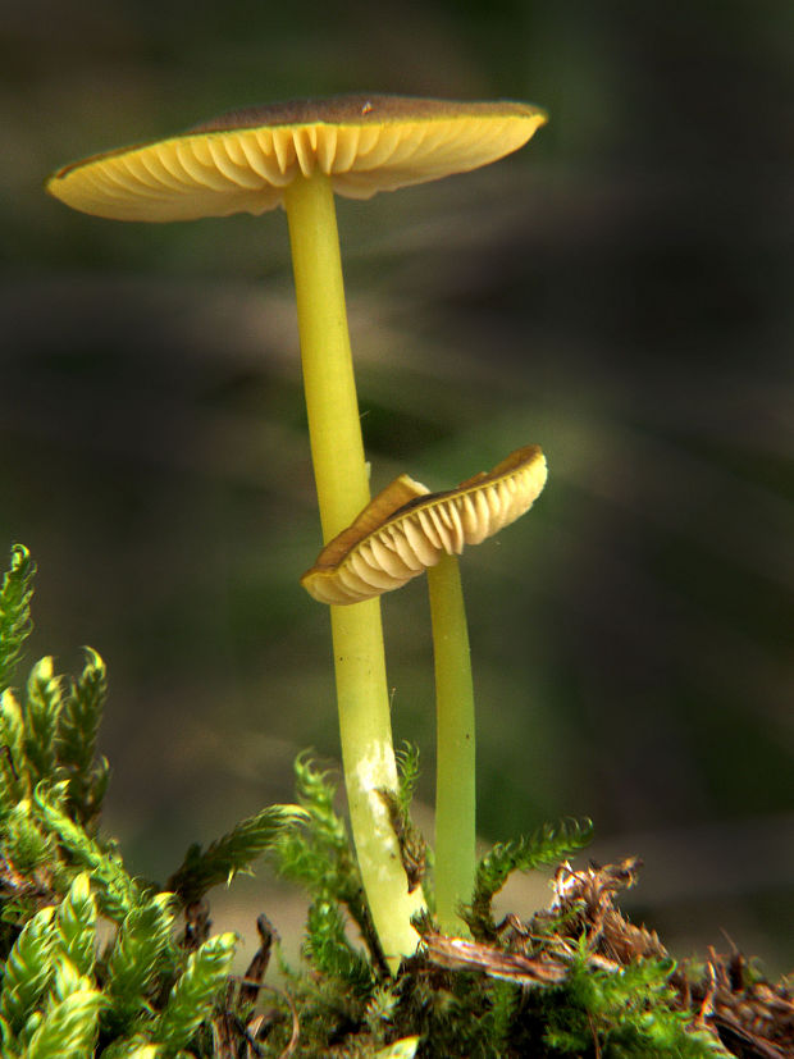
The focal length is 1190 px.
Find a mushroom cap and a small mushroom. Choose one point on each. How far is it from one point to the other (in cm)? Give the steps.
Mushroom cap: pixel (292, 153), depth: about 8.3 cm
Small mushroom: pixel (334, 428), depth: about 8.9 cm
Difference across the image: about 1.9 cm
Depth difference = 8.9 - 8.3 = 0.6 cm
Total distance = sqrt(difference across the image^2 + depth difference^2) = sqrt(1.9^2 + 0.6^2) = 2.0 cm
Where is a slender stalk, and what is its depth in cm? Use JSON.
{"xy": [336, 514], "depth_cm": 8.9}
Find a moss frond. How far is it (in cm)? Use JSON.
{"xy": [232, 852], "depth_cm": 8.4}
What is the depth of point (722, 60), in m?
0.116
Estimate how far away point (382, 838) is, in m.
0.087
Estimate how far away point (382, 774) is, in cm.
8.8
